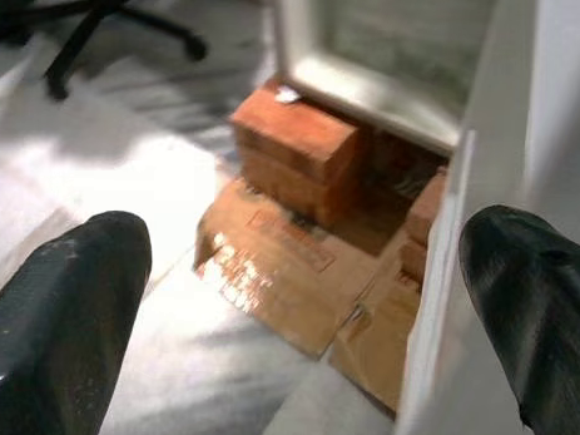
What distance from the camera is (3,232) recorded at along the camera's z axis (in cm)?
103.8

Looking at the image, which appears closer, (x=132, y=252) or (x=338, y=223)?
(x=132, y=252)

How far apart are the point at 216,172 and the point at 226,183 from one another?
0.04m

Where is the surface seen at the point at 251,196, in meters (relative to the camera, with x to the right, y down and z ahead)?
(-0.078, -0.042, 1.021)

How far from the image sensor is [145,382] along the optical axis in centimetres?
84.0

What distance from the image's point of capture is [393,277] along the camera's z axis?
90.1 cm

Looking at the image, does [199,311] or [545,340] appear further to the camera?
[199,311]

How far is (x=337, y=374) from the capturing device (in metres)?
0.82

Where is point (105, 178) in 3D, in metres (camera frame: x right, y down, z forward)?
(-0.400, -0.084, 1.096)

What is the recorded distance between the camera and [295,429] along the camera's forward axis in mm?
783

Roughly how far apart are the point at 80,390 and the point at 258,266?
869mm

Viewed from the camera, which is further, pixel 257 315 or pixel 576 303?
pixel 257 315

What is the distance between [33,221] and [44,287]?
3.615 ft

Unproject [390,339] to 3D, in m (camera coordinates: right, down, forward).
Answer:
(0.163, 0.198, 0.836)

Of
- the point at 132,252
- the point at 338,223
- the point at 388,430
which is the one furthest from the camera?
the point at 338,223

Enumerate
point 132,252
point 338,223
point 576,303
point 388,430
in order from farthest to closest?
point 338,223
point 388,430
point 132,252
point 576,303

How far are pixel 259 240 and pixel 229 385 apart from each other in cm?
27.0

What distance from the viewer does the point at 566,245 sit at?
7.9 cm

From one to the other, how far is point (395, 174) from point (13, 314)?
99.1cm

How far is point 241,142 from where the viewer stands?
931 mm

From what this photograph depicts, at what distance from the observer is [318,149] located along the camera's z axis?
2.736 feet

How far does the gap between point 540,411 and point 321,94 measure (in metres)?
0.81

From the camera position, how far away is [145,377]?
84.4 cm
